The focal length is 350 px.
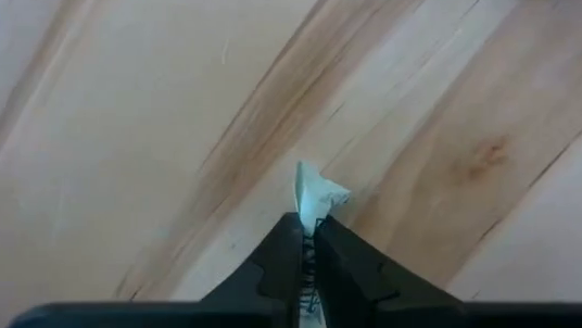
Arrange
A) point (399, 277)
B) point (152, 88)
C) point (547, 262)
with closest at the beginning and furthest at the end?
point (399, 277) < point (152, 88) < point (547, 262)

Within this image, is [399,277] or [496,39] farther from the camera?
[496,39]

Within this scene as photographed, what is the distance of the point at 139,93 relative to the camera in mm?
99

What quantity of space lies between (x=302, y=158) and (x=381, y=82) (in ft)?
0.10

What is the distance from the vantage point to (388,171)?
0.357 ft

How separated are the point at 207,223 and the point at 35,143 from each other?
5.6cm

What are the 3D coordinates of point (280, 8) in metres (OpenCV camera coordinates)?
(-0.003, -0.042, 0.096)

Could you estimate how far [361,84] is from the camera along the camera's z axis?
0.10m

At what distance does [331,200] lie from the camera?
10.7 centimetres

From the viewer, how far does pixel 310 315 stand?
0.373 feet

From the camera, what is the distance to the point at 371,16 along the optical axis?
0.10 meters

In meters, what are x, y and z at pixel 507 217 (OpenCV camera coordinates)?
(0.069, 0.017, 0.115)

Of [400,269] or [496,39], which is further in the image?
[496,39]

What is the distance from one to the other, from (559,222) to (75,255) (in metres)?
0.16

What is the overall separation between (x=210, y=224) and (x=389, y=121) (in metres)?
0.06

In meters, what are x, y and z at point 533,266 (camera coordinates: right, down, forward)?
(0.081, 0.034, 0.120)

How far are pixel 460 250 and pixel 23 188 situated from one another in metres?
0.14

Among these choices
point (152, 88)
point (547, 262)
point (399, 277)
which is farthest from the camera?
point (547, 262)

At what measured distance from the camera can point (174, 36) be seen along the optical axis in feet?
0.31

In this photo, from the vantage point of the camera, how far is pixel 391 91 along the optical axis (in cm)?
10.3

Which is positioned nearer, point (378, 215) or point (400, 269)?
point (400, 269)

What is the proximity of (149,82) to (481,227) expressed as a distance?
112mm

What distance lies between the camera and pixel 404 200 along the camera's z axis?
0.366 ft
